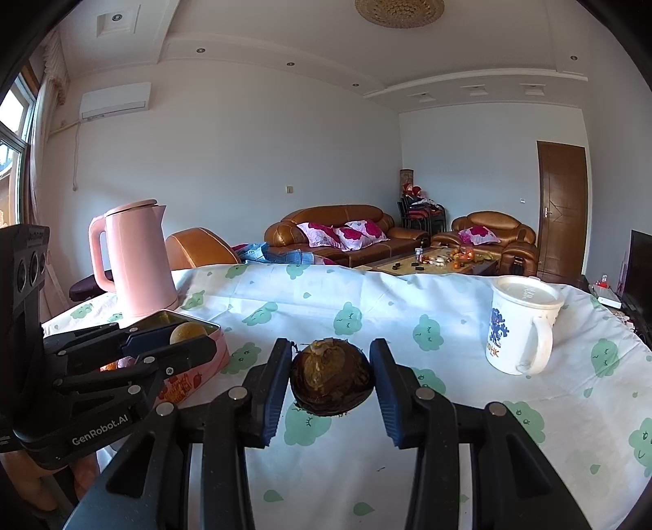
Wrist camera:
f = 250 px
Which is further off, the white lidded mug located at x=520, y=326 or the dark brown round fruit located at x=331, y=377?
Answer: the white lidded mug
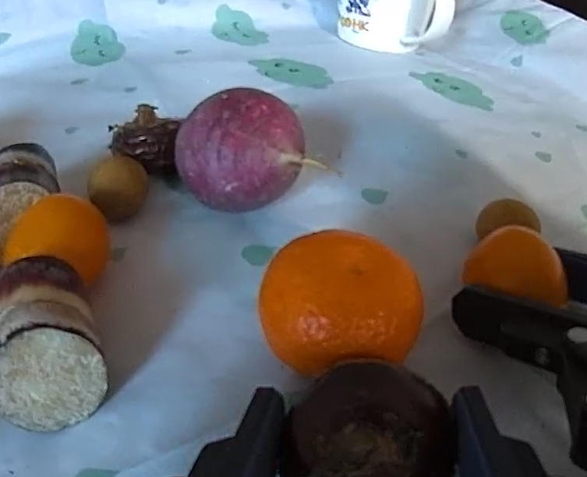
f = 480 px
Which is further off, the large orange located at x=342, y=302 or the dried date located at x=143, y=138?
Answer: the dried date
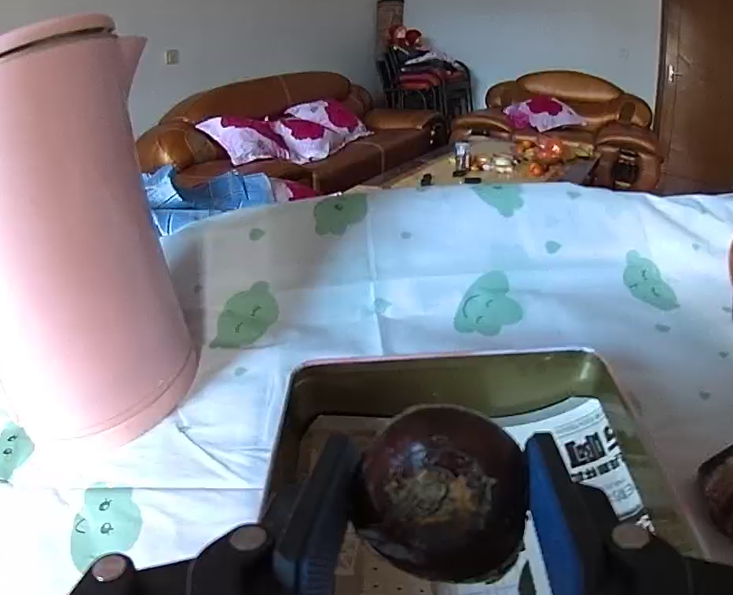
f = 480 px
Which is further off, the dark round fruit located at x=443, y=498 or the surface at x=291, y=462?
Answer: the surface at x=291, y=462
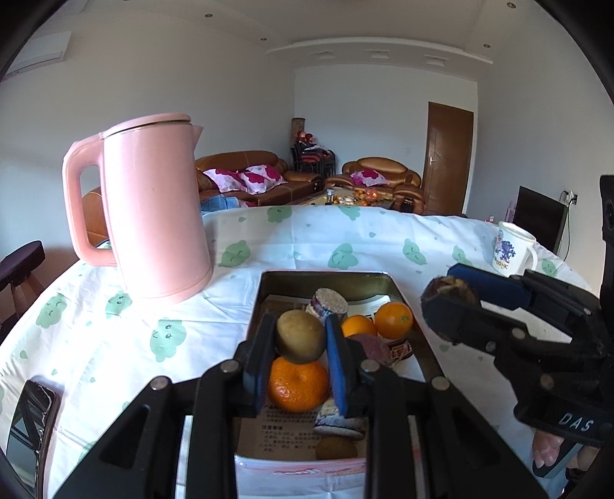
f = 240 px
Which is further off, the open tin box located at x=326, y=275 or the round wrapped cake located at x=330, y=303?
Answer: the open tin box
